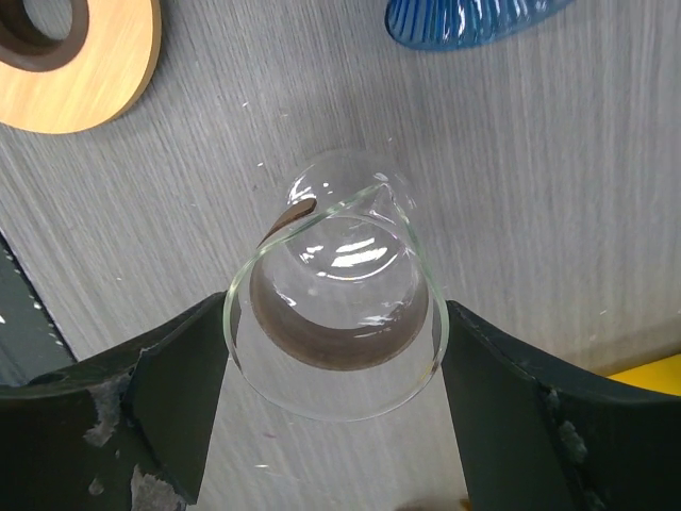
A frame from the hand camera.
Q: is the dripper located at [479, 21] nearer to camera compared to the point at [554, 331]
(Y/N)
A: Y
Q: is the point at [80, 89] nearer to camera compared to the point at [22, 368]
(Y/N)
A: Y
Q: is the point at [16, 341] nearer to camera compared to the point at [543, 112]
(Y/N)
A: N
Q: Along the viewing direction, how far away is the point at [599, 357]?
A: 0.312 metres
